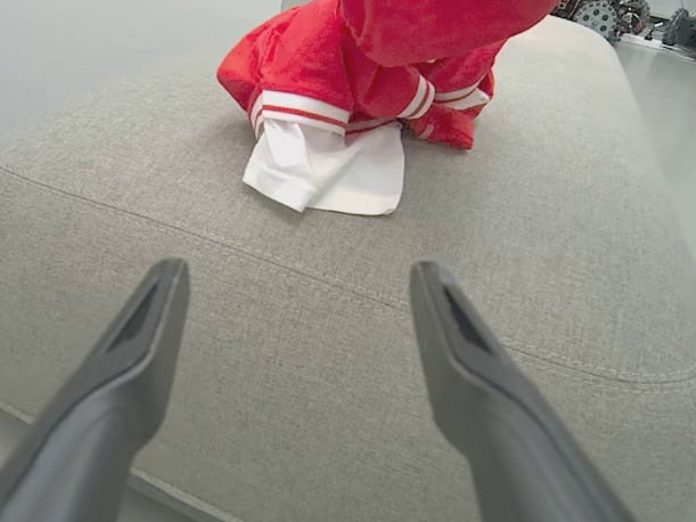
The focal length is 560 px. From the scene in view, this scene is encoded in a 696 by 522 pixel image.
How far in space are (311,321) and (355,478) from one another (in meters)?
0.10

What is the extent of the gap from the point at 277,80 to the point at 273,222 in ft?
0.29

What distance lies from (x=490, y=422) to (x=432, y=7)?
0.24m

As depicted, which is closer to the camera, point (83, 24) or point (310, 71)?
point (310, 71)

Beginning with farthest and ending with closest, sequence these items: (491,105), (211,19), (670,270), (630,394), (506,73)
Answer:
(211,19) > (506,73) > (491,105) > (670,270) > (630,394)

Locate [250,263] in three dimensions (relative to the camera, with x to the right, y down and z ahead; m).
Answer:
(-0.058, 0.001, 0.329)

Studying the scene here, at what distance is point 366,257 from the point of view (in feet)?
1.08

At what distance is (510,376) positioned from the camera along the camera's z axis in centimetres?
8.4

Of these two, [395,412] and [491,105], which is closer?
[395,412]

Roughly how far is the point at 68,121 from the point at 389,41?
0.847 ft

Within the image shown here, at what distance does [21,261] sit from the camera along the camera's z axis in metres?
0.36

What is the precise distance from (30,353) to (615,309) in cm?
39.1

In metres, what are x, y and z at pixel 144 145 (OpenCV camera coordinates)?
(-0.143, -0.082, 0.378)

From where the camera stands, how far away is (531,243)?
1.148 ft

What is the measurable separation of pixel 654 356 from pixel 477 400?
27.6 centimetres

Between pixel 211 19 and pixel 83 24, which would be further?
pixel 211 19

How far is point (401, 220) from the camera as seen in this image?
348 millimetres

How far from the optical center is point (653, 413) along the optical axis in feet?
1.00

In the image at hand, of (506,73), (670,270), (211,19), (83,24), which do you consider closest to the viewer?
(670,270)

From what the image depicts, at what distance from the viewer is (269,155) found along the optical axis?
33.5 cm

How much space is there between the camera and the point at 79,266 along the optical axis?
13.73 inches

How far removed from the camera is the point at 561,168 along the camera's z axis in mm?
436

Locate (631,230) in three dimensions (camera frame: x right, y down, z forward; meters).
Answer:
(0.187, -0.021, 0.388)
